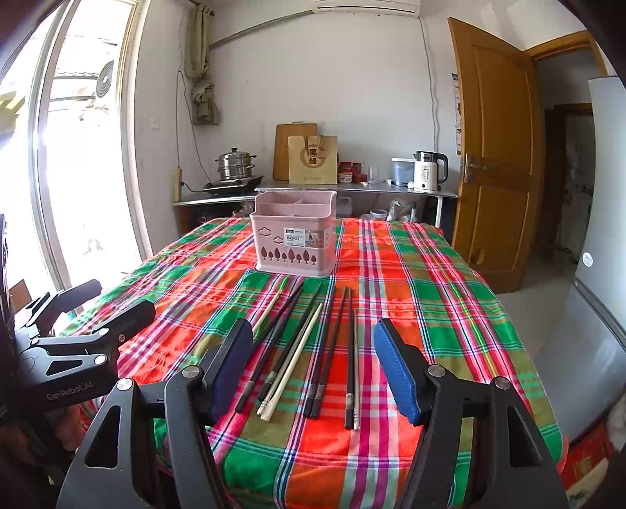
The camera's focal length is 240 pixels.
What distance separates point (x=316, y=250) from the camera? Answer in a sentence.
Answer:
In camera coordinates, point (x=316, y=250) has a depth of 41.5 centimeters.
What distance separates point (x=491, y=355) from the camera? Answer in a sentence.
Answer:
In camera coordinates, point (x=491, y=355) has a depth of 22.2 centimeters.
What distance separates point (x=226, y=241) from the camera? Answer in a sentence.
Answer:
In camera coordinates, point (x=226, y=241) has a depth of 61.5 centimeters.
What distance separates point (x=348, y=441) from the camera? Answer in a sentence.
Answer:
In camera coordinates, point (x=348, y=441) has a depth of 16.4 centimeters.
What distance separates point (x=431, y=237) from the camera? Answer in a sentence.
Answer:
In camera coordinates, point (x=431, y=237) has a depth of 59.7 centimeters.
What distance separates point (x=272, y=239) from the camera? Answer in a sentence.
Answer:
In camera coordinates, point (x=272, y=239) has a depth of 43.1 centimeters.
